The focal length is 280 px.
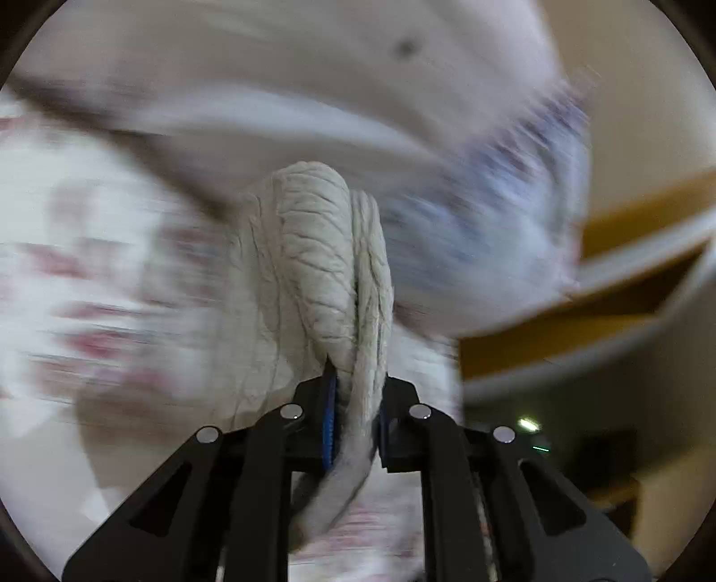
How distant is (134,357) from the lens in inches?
5.57

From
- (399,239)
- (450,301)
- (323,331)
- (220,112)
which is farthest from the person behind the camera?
(450,301)

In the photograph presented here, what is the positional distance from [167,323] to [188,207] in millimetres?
109

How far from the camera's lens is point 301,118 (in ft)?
0.517

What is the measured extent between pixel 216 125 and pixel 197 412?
0.204 meters

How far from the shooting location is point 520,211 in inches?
11.32

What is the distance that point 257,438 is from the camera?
6.5 cm

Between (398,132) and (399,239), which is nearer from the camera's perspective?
(398,132)

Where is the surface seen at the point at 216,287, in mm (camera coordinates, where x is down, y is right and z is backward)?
(-5, -119, -220)

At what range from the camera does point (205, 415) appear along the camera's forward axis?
171 millimetres

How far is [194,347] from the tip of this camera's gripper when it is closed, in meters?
0.134

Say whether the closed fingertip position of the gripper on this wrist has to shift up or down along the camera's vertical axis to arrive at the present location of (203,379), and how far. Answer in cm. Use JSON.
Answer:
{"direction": "down", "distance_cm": 3.1}

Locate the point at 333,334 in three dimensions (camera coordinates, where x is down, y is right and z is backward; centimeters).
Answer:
(1.6, -0.7, -10.3)

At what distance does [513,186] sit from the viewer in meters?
0.264

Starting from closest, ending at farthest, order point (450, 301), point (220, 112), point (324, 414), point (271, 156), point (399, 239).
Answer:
point (324, 414), point (220, 112), point (271, 156), point (399, 239), point (450, 301)

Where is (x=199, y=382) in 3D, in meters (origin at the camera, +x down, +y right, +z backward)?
(0.067, -0.116, -0.178)

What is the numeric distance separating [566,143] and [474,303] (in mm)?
271

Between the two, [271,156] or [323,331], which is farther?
[271,156]

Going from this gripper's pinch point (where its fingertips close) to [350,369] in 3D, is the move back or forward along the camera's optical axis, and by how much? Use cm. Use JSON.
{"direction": "back", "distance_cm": 3.1}

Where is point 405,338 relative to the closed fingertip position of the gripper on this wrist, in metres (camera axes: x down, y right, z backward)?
(0.038, 0.084, -0.305)

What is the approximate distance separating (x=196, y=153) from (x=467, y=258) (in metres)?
0.316

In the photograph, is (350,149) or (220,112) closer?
(220,112)

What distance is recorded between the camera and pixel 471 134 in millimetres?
203

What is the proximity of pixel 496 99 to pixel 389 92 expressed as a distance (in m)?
0.108

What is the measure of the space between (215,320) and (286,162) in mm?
138

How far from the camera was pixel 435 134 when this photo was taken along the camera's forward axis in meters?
0.193

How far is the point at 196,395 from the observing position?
17.2 cm
